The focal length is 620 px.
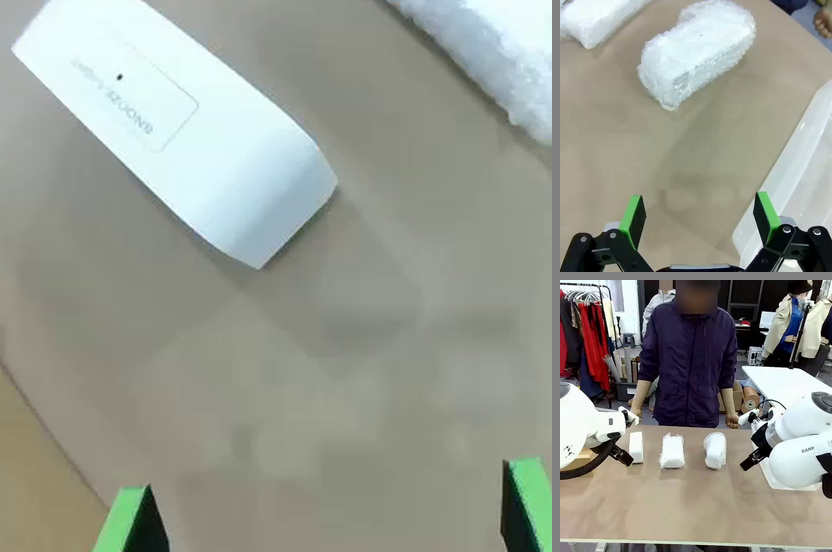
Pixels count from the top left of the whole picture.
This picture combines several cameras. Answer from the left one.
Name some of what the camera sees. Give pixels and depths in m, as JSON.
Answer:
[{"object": "unwrapped clock", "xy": [177, 112], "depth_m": 0.198}]

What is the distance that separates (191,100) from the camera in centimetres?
19.8

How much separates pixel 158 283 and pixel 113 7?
0.118 meters

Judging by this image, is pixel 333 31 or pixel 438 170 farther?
pixel 333 31

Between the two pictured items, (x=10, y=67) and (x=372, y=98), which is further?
(x=10, y=67)

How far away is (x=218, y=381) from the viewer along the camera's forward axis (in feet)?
0.845

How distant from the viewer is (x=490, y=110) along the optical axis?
248mm

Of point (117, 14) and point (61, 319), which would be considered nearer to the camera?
point (117, 14)

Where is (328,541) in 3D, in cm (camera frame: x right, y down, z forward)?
(2.0, 10.7, 23.7)

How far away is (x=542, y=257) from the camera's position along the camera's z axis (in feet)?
0.769

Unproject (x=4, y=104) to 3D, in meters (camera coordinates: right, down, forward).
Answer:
(-0.148, -0.094, 0.309)

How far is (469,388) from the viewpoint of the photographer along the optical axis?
0.766 ft

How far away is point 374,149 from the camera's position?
0.257 metres

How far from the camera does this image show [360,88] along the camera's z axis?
26.3 centimetres

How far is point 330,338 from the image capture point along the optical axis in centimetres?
24.9

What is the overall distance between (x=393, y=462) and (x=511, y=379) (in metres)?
0.057

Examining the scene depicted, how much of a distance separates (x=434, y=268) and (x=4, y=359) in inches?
8.09

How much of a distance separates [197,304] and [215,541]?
10.1 centimetres
